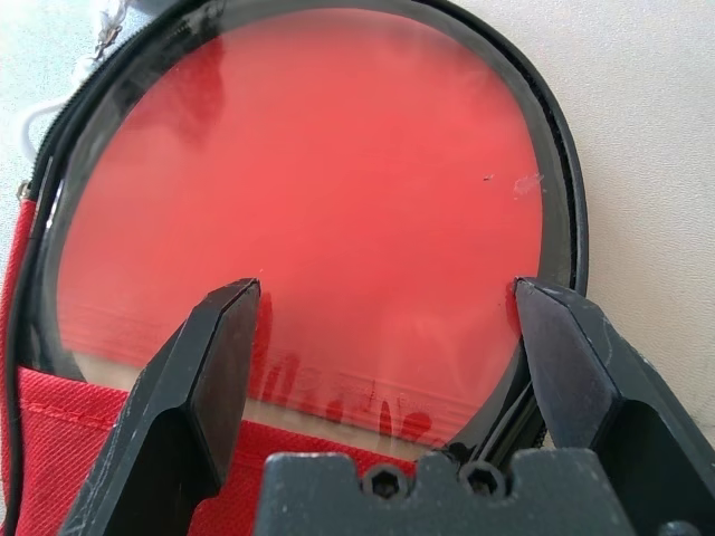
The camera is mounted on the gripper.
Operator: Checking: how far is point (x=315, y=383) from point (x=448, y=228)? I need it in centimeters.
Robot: 6.6cm
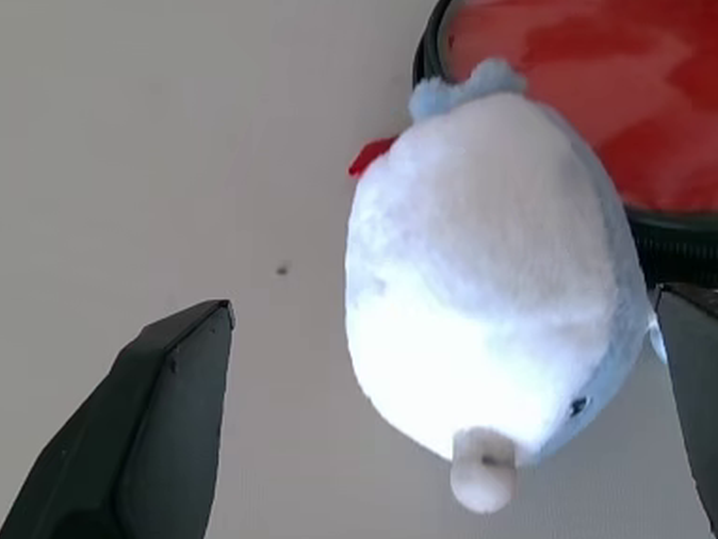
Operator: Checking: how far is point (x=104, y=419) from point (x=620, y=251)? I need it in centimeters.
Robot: 11.0cm
